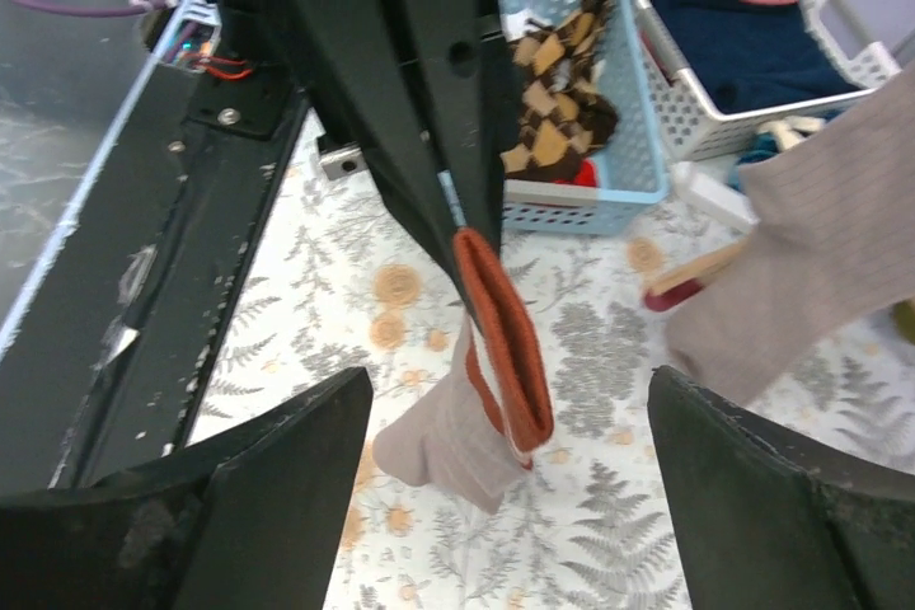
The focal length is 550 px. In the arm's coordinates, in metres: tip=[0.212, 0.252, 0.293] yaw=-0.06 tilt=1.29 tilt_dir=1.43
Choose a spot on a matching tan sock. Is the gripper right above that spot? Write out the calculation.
Matching tan sock: at (899, 202)
Going straight down, the gripper lands at: (506, 378)
Offset right in the picture ≈ 0.160 m
Offset up in the picture ≈ 0.082 m
Picture right, in the arm's axes = (cos(yaw), sin(yaw)) = (cos(-0.06), sin(-0.06)) = (0.998, -0.060)
Picture up, in the arm's axes = (-sin(yaw), cos(yaw)) = (0.060, 0.998)
Move = offset right × picture right + offset up × picture up = 0.160 × (0.998, -0.060) + 0.082 × (0.060, 0.998) = (0.165, 0.072) m
Target = tip + move = (0.212, 0.252) + (0.165, 0.072) = (0.377, 0.324) m
Distance to move = √(0.165² + 0.072²) = 0.180 m
Lined up (within 0.02 m)? 0.180 ≥ 0.02, so no
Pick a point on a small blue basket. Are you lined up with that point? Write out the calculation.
Small blue basket: at (558, 209)
Going straight down, the gripper lands at: (506, 378)
Offset right in the picture ≈ 0.107 m
Offset up in the picture ≈ 0.222 m
Picture right, in the arm's axes = (cos(yaw), sin(yaw)) = (cos(-0.06), sin(-0.06)) = (0.998, -0.060)
Picture up, in the arm's axes = (-sin(yaw), cos(yaw)) = (0.060, 0.998)
Move = offset right × picture right + offset up × picture up = 0.107 × (0.998, -0.060) + 0.222 × (0.060, 0.998) = (0.120, 0.215) m
Target = tip + move = (0.212, 0.252) + (0.120, 0.215) = (0.332, 0.467) m
Distance to move = √(0.120² + 0.215²) = 0.246 m
Lined up (within 0.02 m)? 0.246 ≥ 0.02, so no
